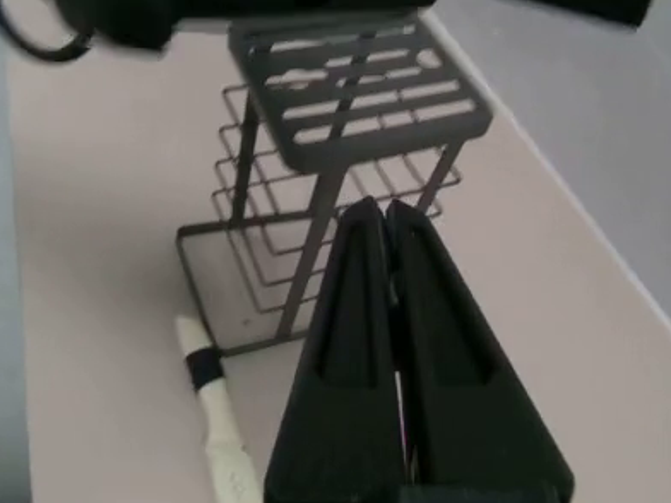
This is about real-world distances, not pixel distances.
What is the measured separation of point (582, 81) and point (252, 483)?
0.592m

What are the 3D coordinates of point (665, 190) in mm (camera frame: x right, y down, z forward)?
(359, -67, 599)

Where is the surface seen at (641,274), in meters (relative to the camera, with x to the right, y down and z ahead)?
(0.293, 0.022, 0.531)

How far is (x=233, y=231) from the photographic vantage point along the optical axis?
0.445 meters

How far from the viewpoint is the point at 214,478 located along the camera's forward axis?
346 millimetres

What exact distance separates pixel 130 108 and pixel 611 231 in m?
0.476

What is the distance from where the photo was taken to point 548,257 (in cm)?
51.5

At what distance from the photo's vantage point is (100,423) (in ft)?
1.139

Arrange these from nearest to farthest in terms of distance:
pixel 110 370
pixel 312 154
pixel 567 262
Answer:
pixel 312 154
pixel 110 370
pixel 567 262

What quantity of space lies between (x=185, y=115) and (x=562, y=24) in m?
0.479

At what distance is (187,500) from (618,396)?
1.098ft

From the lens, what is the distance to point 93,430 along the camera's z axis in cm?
34.5

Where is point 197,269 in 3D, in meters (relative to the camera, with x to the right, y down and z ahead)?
(-0.103, 0.013, 0.420)

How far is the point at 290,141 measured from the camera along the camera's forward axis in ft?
0.863

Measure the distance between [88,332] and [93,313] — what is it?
1.4 cm

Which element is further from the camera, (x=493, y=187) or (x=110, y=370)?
(x=493, y=187)

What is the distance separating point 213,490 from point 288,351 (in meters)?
0.102

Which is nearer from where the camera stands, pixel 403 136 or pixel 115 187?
pixel 403 136

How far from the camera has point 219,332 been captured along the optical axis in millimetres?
396

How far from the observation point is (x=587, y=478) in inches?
15.81

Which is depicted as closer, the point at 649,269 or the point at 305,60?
the point at 305,60

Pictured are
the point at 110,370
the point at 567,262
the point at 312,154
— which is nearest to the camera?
the point at 312,154

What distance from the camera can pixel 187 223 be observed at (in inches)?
17.31
